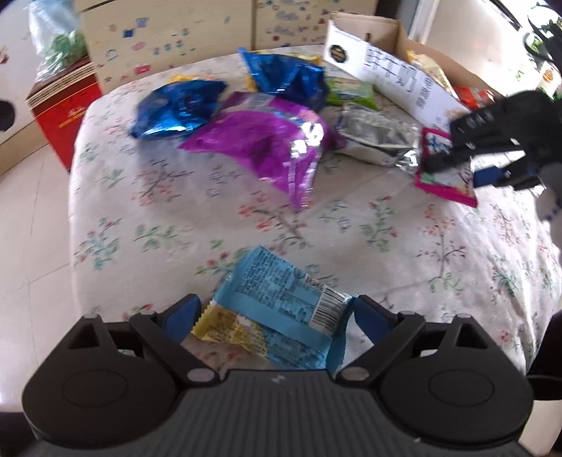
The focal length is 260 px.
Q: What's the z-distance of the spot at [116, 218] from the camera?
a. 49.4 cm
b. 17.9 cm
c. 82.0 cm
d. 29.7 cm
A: b
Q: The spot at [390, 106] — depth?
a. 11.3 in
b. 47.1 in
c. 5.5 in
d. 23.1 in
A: a
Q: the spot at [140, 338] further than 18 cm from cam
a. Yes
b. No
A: b
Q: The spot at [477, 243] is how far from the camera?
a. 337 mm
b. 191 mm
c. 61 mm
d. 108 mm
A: b
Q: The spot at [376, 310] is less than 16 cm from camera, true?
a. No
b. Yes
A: b
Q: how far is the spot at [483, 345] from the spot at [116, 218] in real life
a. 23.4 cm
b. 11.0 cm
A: a
